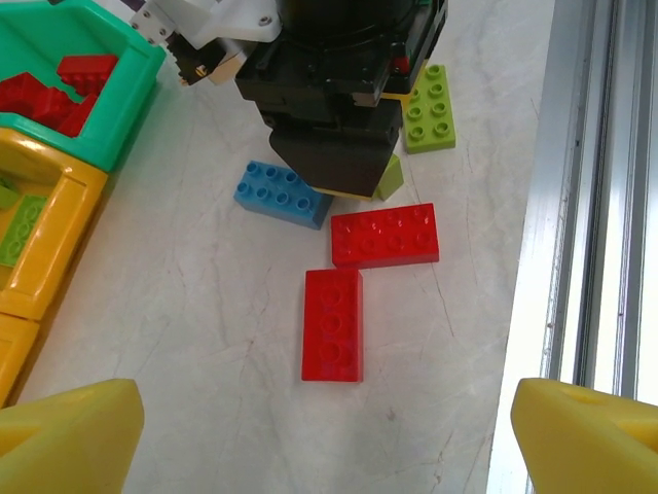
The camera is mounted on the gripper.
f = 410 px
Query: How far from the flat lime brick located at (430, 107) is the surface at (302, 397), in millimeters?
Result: It's about 207 millimeters.
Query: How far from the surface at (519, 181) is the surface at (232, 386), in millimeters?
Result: It's about 222 millimeters.
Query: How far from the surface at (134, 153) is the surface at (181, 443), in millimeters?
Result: It's about 241 millimeters.
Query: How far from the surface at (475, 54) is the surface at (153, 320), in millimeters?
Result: It's about 303 millimeters.
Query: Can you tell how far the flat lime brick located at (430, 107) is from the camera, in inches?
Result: Its depth is about 10.8 inches.
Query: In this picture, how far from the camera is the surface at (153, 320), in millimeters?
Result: Approximately 290 millimeters.
